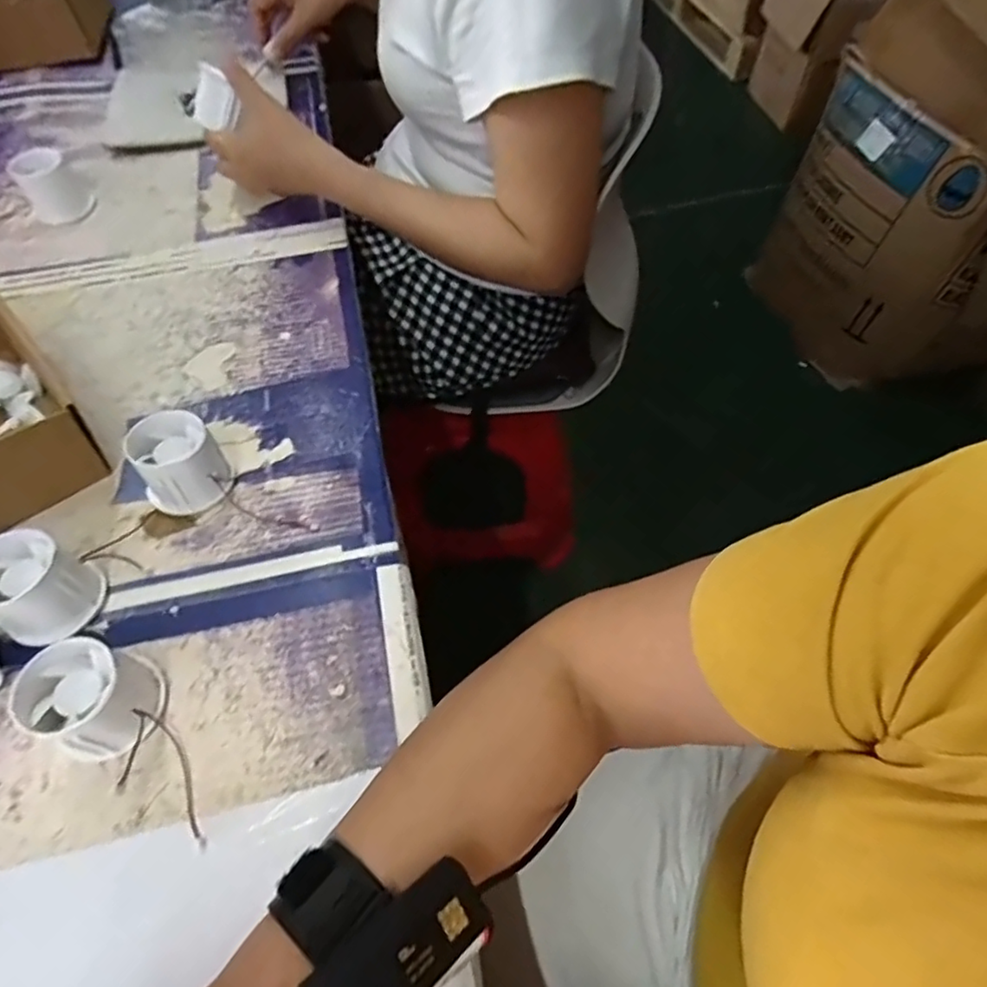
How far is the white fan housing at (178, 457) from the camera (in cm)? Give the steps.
Endpoints: (151, 414), (204, 511)
Physical size ≈ 7.7 cm
Apparent size = √((204 - 151)² + (511 - 414)²) = 111 px
Focal length ≈ 600 px
Distance = focal length · physical size / apparent size = 600 · 7.7 / 111 = 41.6 cm
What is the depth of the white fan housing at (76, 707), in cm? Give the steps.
Endpoints: (23, 667), (143, 724)
Physical size ≈ 7.3 cm
Apparent size = √((143 - 23)² + (724 - 667)²) = 133 px
Distance = focal length · physical size / apparent size = 600 · 7.3 / 133 = 32.9 cm
